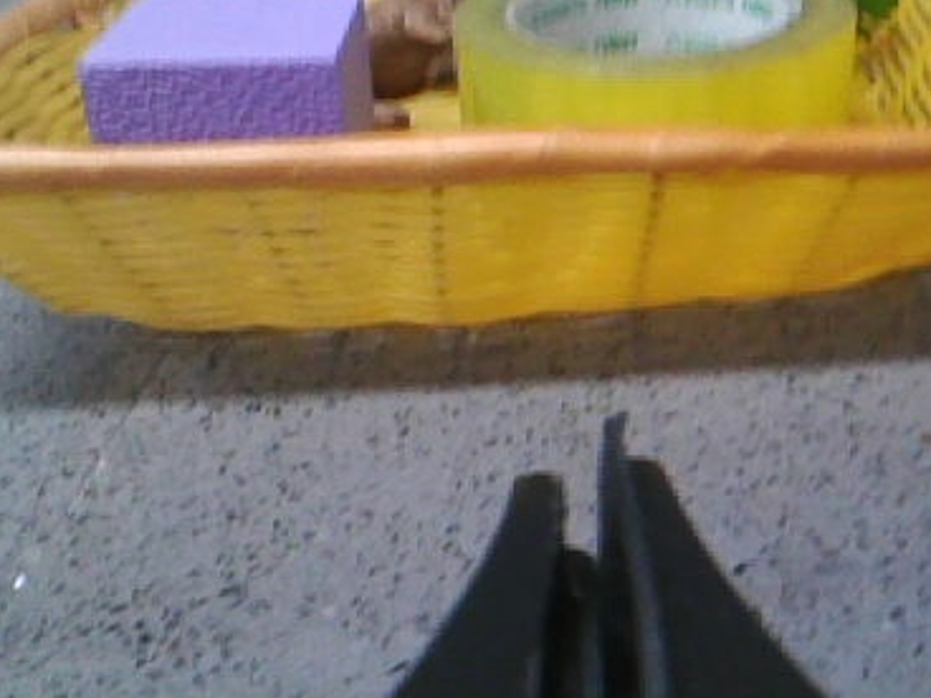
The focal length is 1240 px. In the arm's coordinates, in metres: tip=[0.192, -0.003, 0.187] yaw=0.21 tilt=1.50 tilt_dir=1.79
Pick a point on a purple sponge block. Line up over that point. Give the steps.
Purple sponge block: pixel (198, 61)
Where the gripper would land: below the picture
Gap right in the picture ≈ -0.093 m
Gap up in the picture ≈ 0.189 m
Picture right, in the arm's axes = (cos(yaw), sin(yaw)) = (cos(0.21), sin(0.21)) = (0.978, 0.208)
Picture up, in the arm's axes = (-sin(yaw), cos(yaw)) = (-0.208, 0.978)
Move = gap right · picture right + gap up · picture up = -0.093 · (0.978, 0.208) + 0.189 · (-0.208, 0.978) = (-0.130, 0.165) m
New position = tip + move = (0.192, -0.003) + (-0.130, 0.165) = (0.062, 0.162) m
Length of the move = √((-0.130)² + 0.165²) = 0.210 m
Lined up already (within 0.02 m)? 0.210 ≥ 0.02, so no
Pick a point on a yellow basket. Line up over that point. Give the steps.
Yellow basket: pixel (400, 226)
Where the gripper would land: below the picture
Gap right in the picture ≈ -0.045 m
Gap up in the picture ≈ 0.150 m
Picture right, in the arm's axes = (cos(yaw), sin(yaw)) = (cos(0.21), sin(0.21)) = (0.978, 0.208)
Picture up, in the arm's axes = (-sin(yaw), cos(yaw)) = (-0.208, 0.978)
Move = gap right · picture right + gap up · picture up = -0.045 · (0.978, 0.208) + 0.150 · (-0.208, 0.978) = (-0.075, 0.137) m
New position = tip + move = (0.192, -0.003) + (-0.075, 0.137) = (0.117, 0.134) m
Length of the move = √((-0.075)² + 0.137²) = 0.156 m
Lined up already (within 0.02 m)? 0.156 ≥ 0.02, so no
